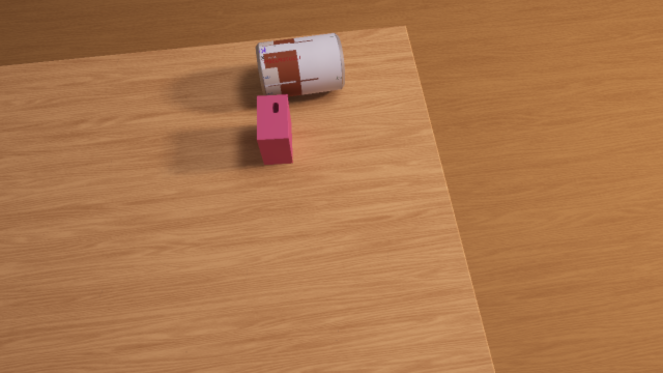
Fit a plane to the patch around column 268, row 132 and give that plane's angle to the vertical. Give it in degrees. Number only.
90
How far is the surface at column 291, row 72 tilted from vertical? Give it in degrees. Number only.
43
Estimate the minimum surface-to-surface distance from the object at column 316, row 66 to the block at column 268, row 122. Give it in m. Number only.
0.023
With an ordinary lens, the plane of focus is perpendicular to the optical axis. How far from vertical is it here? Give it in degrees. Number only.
67
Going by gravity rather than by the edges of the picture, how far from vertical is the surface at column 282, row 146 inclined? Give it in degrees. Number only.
0
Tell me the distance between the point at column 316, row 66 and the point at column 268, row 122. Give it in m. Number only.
0.101
